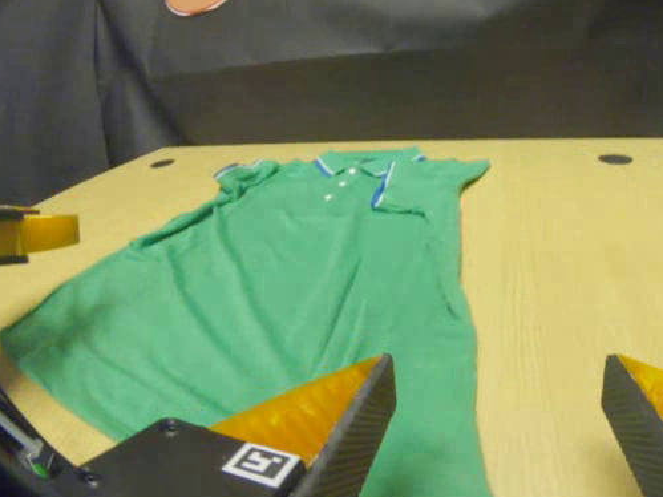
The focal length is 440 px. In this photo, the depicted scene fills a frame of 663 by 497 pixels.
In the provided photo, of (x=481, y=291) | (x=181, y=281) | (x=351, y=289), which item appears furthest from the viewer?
(x=181, y=281)

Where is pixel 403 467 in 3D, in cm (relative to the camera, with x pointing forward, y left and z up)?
(18.3, -2.2, -12.1)

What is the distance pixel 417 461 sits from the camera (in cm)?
18.4

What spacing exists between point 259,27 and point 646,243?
2.619ft

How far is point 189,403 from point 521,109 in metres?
0.679

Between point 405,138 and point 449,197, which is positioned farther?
point 405,138

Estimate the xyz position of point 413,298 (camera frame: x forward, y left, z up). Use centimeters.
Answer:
(31.1, -5.9, -4.2)

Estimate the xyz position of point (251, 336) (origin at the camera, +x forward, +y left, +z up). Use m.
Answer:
(0.307, 0.063, -0.073)

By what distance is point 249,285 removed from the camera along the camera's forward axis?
37.6 centimetres

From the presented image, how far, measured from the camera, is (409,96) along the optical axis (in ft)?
2.290

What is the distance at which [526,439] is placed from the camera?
178mm

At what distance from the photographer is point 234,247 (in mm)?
444

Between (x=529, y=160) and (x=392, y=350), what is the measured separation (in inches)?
17.15

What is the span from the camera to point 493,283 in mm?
304

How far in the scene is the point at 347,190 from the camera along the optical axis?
0.536 meters

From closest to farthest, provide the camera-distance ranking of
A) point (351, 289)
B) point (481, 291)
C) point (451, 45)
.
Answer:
point (481, 291) → point (351, 289) → point (451, 45)

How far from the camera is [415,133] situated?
2.428 ft

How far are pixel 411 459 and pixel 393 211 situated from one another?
32.0cm

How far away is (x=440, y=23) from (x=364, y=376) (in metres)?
0.667

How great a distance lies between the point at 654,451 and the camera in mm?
75

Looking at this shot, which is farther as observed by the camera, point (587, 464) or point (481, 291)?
point (481, 291)

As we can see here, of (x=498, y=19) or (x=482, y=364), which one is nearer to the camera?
(x=482, y=364)

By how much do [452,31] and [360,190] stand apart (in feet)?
1.162
